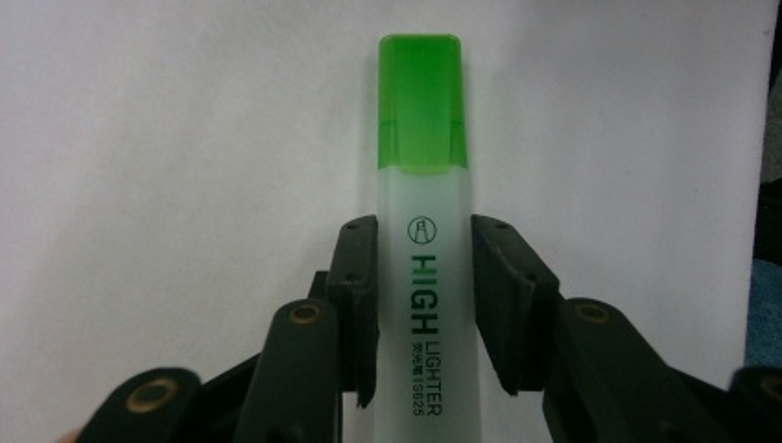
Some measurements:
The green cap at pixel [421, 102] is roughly 2 cm across.
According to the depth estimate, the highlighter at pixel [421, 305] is 8 cm from the camera.
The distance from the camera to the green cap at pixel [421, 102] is 10 cm.
